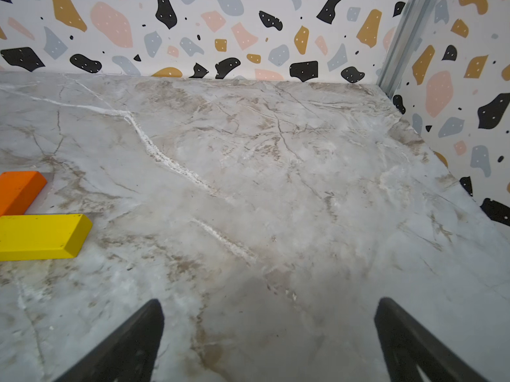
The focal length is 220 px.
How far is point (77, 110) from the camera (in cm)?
29.5
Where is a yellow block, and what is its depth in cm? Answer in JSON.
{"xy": [24, 237], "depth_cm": 16.2}
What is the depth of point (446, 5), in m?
0.336
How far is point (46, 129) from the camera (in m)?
0.265
